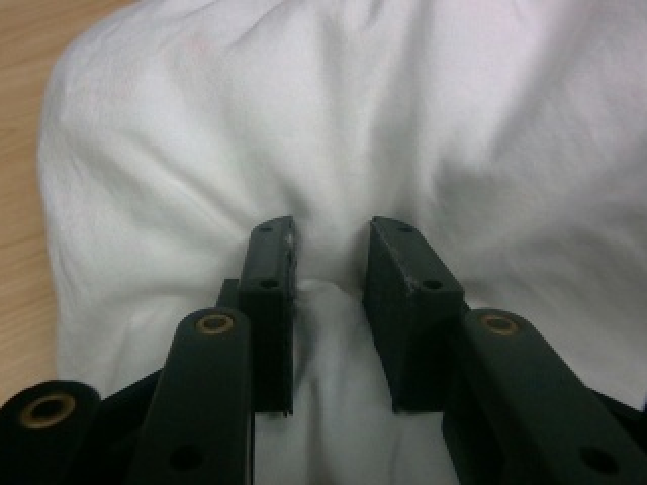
- What's the distance from my viewpoint to point (154, 57)?
- ~4.7 in
- Please determine whether point (267, 176) is closer to the camera than point (405, 449). (Y/N)
- N
- Camera-to-point (13, 463) range?
- ~1.9 in
- From the camera, how far is point (381, 227)?
- ~4.2 in
- What's the length of the vector from point (334, 455) to point (154, 57)?
- ~4.4 in
- Camera distance of point (421, 251)?
- ~3.6 in
- Tell me the distance between the camera and point (334, 455).
- ~3.6 in
- If you measured straight from point (405, 449) to point (267, 176) with a ruler, what would you get?
- ~3.0 in
